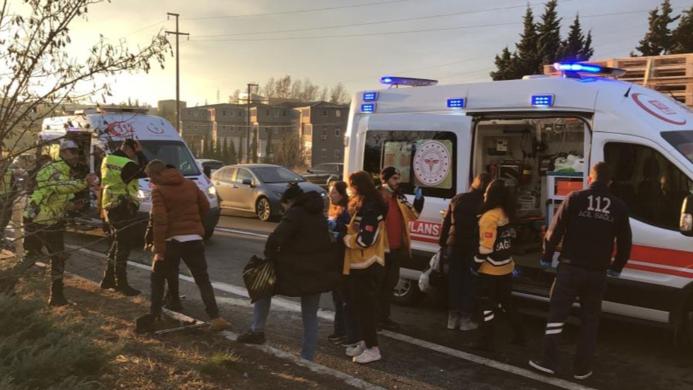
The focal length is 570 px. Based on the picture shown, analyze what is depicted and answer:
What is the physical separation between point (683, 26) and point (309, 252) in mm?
3683

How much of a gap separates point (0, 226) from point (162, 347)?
1.58 metres

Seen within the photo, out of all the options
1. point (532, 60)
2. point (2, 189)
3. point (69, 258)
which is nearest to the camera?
point (2, 189)

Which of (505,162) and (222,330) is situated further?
(505,162)

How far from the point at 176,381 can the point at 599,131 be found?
14.0ft

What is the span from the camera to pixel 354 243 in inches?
193

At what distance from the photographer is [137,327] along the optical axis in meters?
5.25

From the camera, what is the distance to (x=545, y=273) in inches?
228

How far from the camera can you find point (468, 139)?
6181 mm

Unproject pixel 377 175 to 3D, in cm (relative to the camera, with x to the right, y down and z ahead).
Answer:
(38, -24, 709)

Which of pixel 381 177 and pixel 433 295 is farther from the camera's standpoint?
pixel 433 295

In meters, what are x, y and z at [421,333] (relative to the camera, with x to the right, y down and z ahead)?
(0.79, 1.44, 5.91)

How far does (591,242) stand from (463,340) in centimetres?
182

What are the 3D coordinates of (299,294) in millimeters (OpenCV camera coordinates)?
(-383, 816, 4667)

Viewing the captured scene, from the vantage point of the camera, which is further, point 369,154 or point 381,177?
point 369,154

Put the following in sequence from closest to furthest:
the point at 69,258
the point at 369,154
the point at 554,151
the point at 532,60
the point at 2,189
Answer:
the point at 2,189 < the point at 69,258 < the point at 369,154 < the point at 554,151 < the point at 532,60

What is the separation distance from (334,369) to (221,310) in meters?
2.20

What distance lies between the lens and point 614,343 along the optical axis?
5.54m

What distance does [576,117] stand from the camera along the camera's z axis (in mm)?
5513

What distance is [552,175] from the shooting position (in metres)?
6.76

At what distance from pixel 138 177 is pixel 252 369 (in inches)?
92.1

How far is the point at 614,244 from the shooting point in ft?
14.6

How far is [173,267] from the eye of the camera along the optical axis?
5.57 meters
